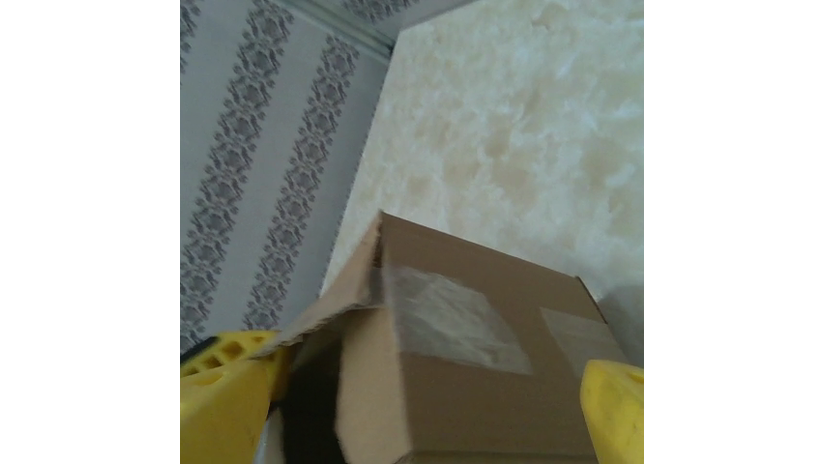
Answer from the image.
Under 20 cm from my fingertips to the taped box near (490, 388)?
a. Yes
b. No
a
